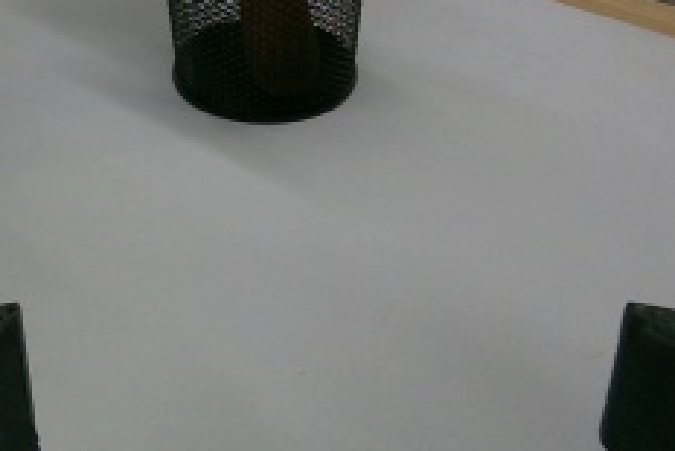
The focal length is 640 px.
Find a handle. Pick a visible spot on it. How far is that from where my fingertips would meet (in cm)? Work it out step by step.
Where the fingertips would meet: at (310, 324), depth: about 11.2 cm
Handle: at (277, 10), depth: about 23.1 cm
Forward = object depth - fingertip depth = 23.1 - 11.2 = 11.9 cm
Right of the fingertips: about -0.3 cm
Down from the fingertips: about -10.8 cm
Distance = sqrt(forward^2 + right^2 + down^2) = sqrt(11.9^2 + (-0.3)^2 + (-10.8)^2) = 16.1 cm
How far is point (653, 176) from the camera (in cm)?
24.2
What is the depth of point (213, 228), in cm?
22.0
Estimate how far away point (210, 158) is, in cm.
24.7
